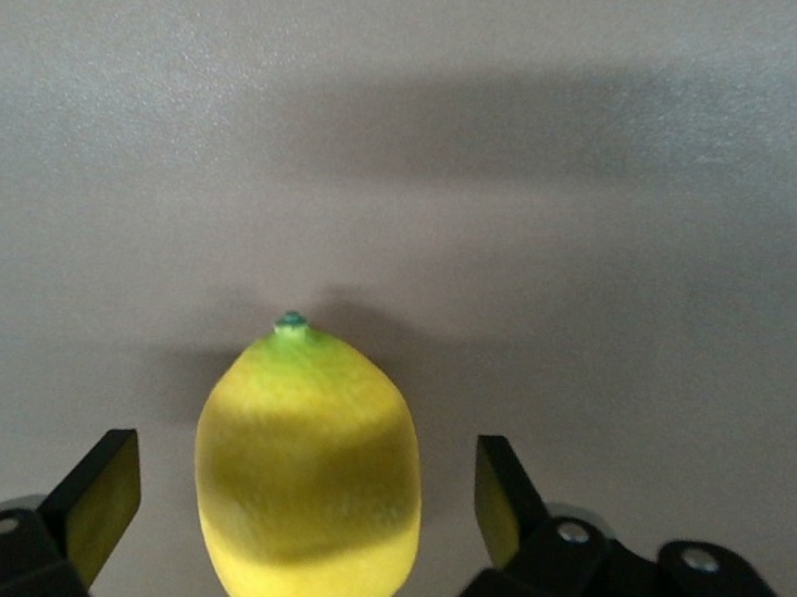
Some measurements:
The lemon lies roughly 4cm from the fingertips.
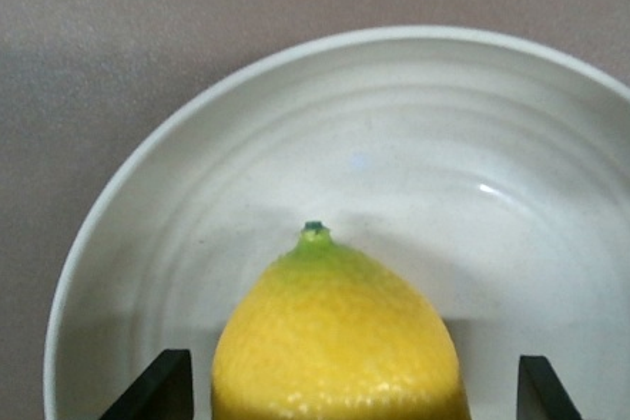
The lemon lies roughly 5cm from the fingertips.
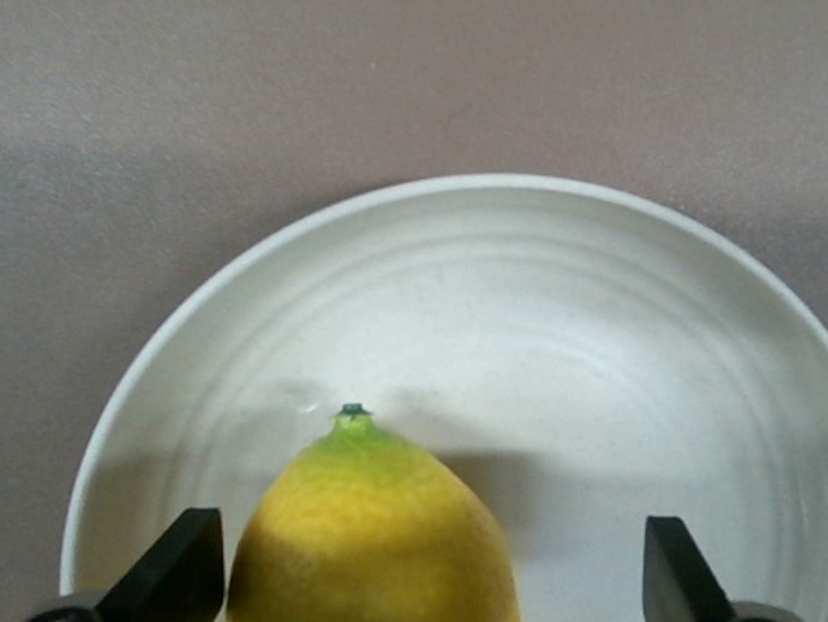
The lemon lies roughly 4cm from the fingertips.
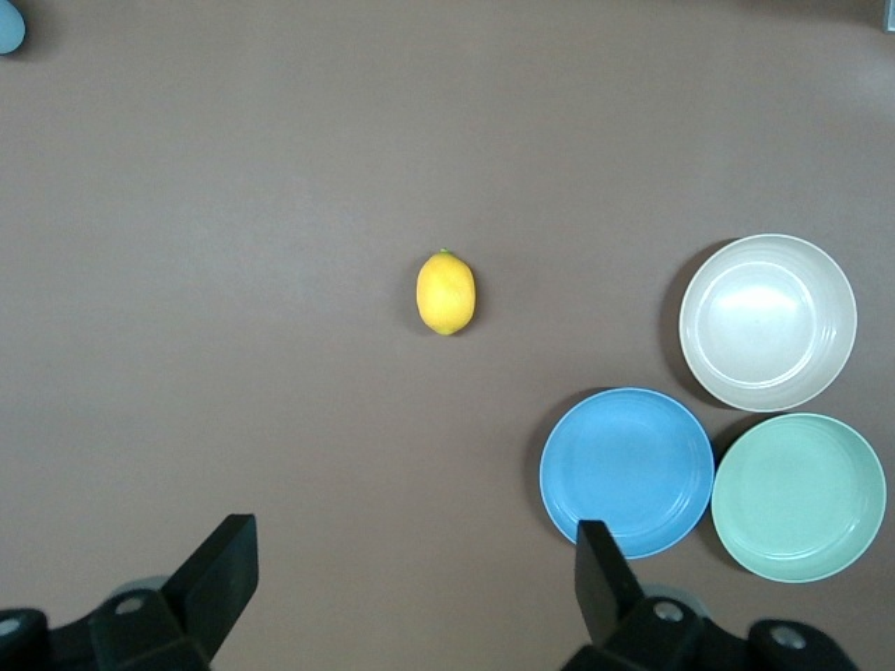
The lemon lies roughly 41cm from the fingertips.
